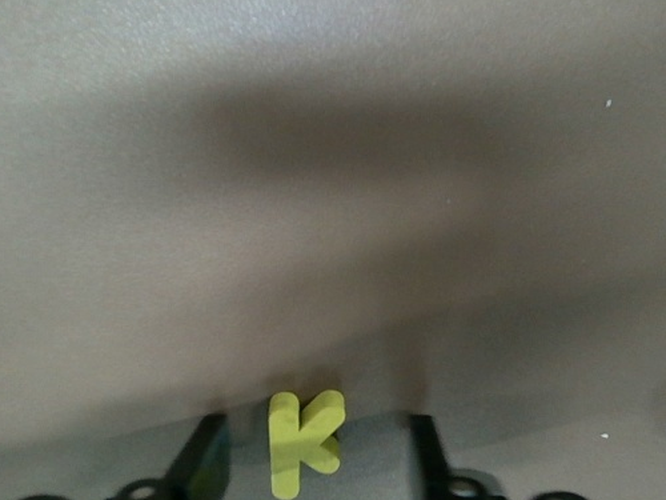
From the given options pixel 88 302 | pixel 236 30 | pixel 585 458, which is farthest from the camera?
pixel 585 458

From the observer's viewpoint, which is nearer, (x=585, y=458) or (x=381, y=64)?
(x=381, y=64)

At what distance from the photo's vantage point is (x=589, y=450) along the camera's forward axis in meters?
0.17

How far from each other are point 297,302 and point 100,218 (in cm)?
5.5

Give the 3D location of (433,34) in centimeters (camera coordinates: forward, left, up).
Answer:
(12.2, -2.4, 5.2)

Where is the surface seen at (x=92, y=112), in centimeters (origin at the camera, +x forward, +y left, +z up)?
(12.5, 5.7, 3.3)

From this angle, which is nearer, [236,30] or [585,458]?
[236,30]

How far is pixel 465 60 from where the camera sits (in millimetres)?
124

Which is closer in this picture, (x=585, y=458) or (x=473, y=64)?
(x=473, y=64)

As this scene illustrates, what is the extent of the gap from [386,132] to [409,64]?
0.056 ft

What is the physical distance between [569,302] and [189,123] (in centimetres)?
11.5

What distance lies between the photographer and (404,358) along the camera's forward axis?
151 millimetres

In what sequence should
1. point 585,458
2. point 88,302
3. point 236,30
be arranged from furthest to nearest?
point 585,458 > point 88,302 > point 236,30

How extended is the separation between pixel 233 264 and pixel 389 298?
0.143 feet

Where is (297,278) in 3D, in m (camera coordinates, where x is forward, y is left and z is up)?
(0.141, 0.009, -0.008)

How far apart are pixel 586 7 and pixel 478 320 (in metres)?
0.09

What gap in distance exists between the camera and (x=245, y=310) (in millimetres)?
144

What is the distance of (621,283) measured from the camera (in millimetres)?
146

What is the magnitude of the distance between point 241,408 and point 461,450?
71mm

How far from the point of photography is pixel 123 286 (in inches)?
5.49

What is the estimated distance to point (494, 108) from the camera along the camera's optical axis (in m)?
0.13

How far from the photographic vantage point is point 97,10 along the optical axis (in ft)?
0.39

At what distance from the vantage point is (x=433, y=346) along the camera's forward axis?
0.15 m
